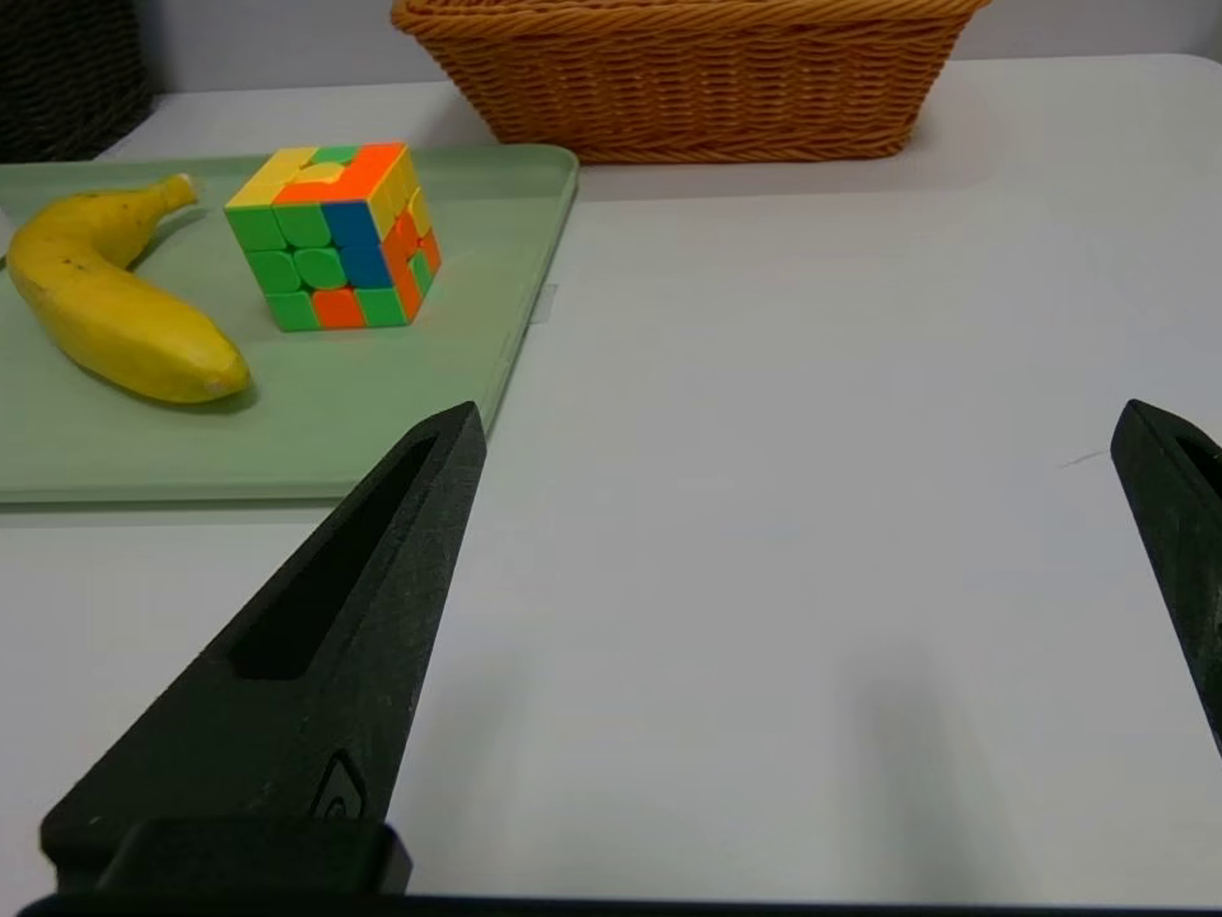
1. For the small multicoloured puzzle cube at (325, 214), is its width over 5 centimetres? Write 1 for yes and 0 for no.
1
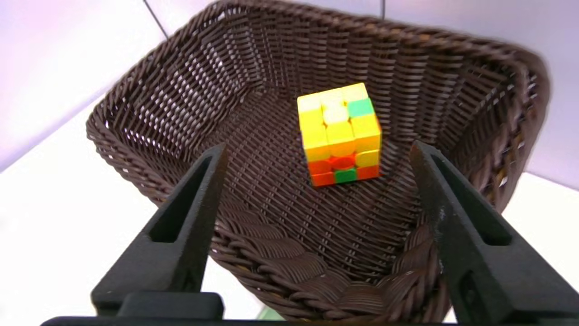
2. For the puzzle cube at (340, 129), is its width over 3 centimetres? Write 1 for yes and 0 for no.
1
